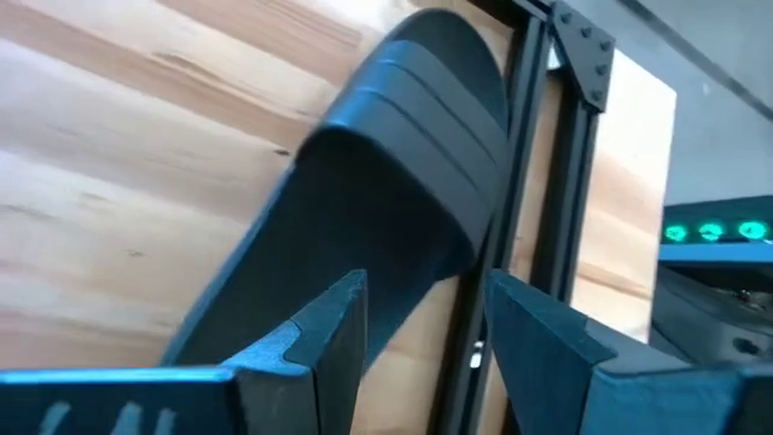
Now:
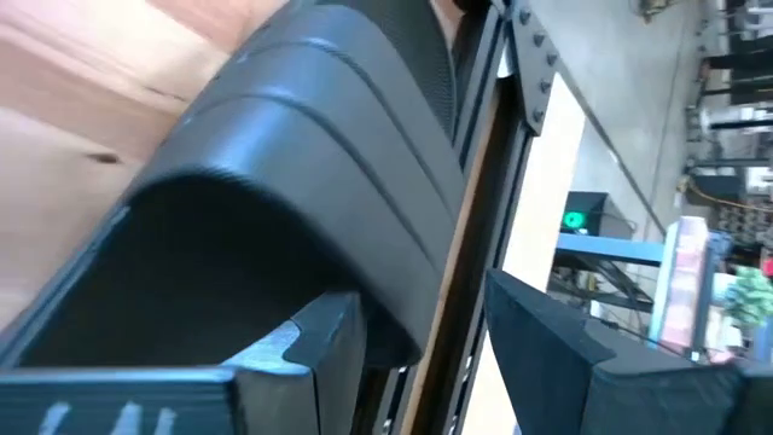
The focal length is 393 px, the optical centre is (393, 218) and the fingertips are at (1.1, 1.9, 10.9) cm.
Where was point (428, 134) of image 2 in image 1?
[471, 110]
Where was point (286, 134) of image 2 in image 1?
[370, 107]
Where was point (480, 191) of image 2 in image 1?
[552, 171]
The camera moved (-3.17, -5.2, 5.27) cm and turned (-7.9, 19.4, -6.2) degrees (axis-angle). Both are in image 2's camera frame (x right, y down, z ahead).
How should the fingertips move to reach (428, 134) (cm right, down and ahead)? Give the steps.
Same point in image 1: (471, 110)
Lens distortion: small
With the camera's turn undone = (471, 110) rotated by (7.9, -19.4, 6.2) degrees = (352, 53)
Parallax in y = 53 - 134 = -81 px
Pixels from centre = 53 - 218 = -165 px
Depth = (focal length * move down - pixels from centre * move ahead) / parallax = (393 * (-5.2) - (-165) * 5.27) / (-81) = (-2043.6 - (-869.55)) / (-81) = -1174.05 / (-81) = 14.5 cm
Right of the camera = (x - centre x) * depth / focal length = (428 - 393) * 14.5 / 393 = 1.3 cm
Down from the camera = (y - centre y) * depth / focal length = (134 - 218) * 14.5 / 393 = -3.1 cm
From the fingertips = (right, down, depth) - fingertips = (1.3, -3.1, 14.5) - (1.1, 1.9, 10.9) = (0.2, -5.0, 3.6) cm
Between the fingers? no
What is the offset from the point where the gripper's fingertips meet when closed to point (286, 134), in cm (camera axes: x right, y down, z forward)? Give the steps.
Same point in image 1: (370, 107)
Lens distortion: small
With the camera's turn undone = (370, 107) rotated by (7.9, -19.4, 6.2) degrees = (241, 24)
Parallax in y = 24 - 134 = -110 px
Pixels from centre = 24 - 218 = -194 px
Depth = (focal length * move down - pixels from centre * move ahead) / parallax = (393 * (-5.2) - (-194) * 5.27) / (-110) = (-2043.6 - (-1022.38)) / (-110) = -1021.22 / (-110) = 9.3 cm
Right of the camera = (x - centre x) * depth / focal length = (286 - 393) * 9.3 / 393 = -2.5 cm
Down from the camera = (y - centre y) * depth / focal length = (134 - 218) * 9.3 / 393 = -2.0 cm
From the fingertips = (right, down, depth) - fingertips = (-2.5, -2.0, 9.3) - (1.1, 1.9, 10.9) = (-3.6, -3.9, -1.6) cm
Between the fingers? no
